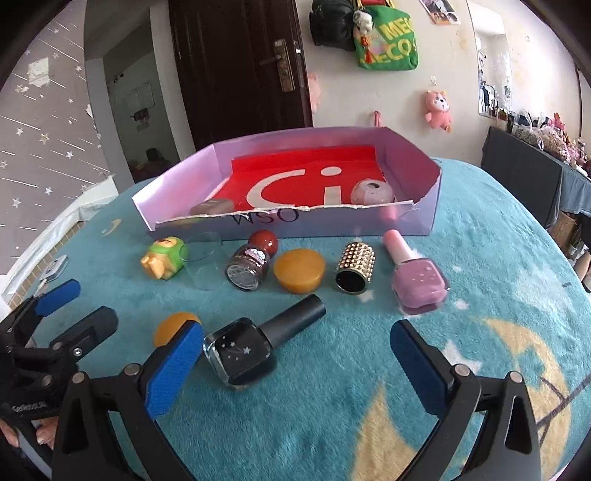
Q: Can u tell how long the studded gold cylinder is
I need it in cm. Number only.
A: 3.7
Q: Say which is more distant from the camera: the pink box or the dark nail polish bottle.
A: pink box
Q: Planning a pinch grasp on the studded gold cylinder: how wide is it (cm)? Number only.
A: 2.3
